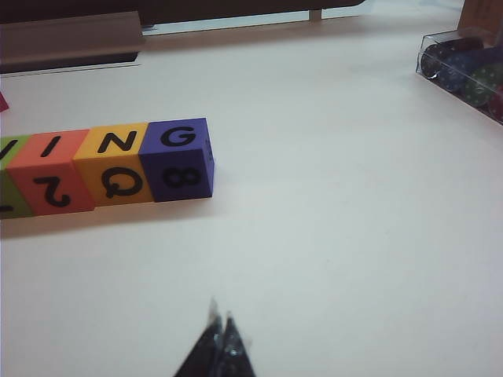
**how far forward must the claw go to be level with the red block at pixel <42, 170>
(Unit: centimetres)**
Close to 18.8 centimetres.

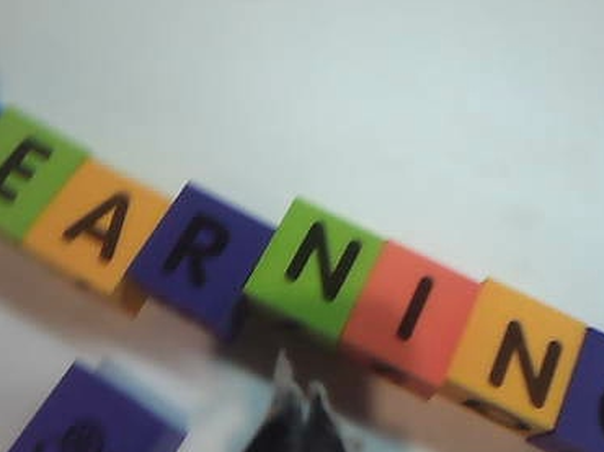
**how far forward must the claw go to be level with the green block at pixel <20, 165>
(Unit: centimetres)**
Close to 23.4 centimetres.

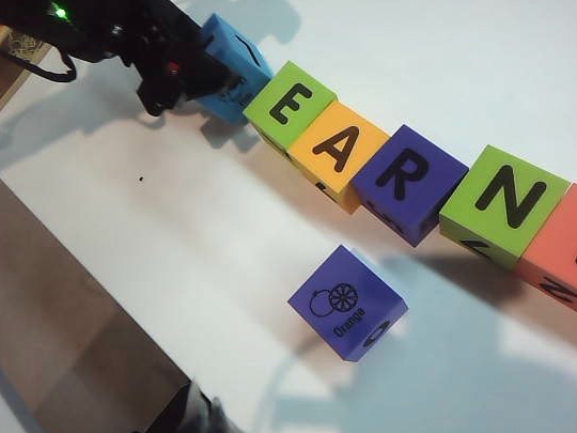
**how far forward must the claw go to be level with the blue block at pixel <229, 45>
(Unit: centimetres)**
Close to 28.7 centimetres.

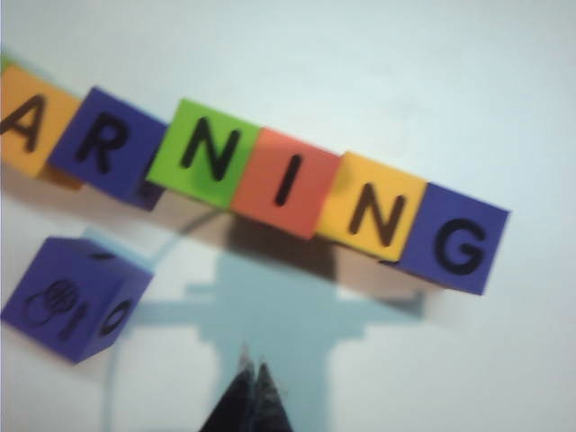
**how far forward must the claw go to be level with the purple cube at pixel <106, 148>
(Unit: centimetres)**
Close to 15.9 centimetres.

